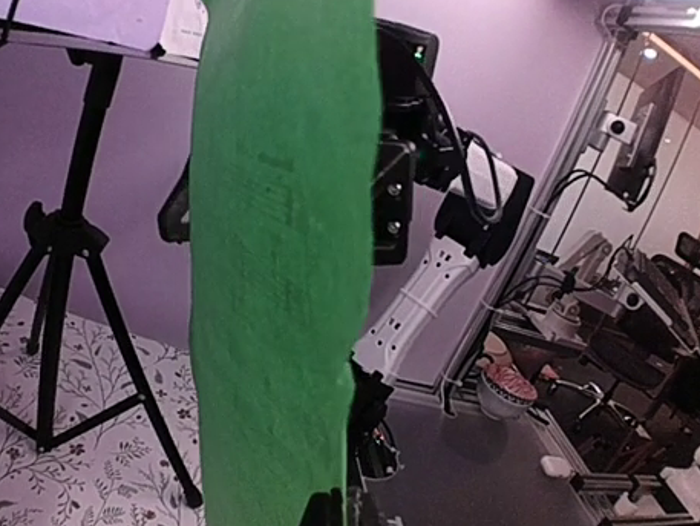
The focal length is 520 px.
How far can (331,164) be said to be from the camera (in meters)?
0.079

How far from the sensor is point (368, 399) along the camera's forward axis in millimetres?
603

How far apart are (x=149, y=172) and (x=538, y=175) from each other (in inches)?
24.08

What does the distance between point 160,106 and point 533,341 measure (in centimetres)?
112.4

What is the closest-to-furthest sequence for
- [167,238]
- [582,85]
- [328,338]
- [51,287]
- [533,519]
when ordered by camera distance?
[328,338] < [167,238] < [51,287] < [533,519] < [582,85]

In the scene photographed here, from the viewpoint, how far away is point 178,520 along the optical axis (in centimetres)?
49.2

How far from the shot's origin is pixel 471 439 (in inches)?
33.54

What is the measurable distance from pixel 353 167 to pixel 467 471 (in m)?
0.791

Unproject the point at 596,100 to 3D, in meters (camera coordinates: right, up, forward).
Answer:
(0.402, 0.261, 0.756)

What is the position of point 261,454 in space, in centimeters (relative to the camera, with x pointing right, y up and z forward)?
(-2.0, -4.5, 11.5)

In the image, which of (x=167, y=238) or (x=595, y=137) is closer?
(x=167, y=238)

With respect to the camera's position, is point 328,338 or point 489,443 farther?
point 489,443

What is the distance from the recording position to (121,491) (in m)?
0.493

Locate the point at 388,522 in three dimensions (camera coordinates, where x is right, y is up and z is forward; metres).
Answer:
(0.049, -0.329, 0.609)

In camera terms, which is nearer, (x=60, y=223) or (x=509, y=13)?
(x=60, y=223)

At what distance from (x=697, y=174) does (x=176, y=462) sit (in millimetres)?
4493

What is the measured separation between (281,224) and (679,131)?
4451 millimetres

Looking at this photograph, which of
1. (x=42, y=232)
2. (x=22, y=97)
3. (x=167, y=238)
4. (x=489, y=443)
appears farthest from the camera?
(x=489, y=443)

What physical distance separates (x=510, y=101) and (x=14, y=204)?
0.790 metres

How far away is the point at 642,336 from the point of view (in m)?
2.808

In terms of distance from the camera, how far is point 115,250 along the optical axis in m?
0.753

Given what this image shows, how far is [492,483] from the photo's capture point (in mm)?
754

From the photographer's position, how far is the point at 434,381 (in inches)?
37.45
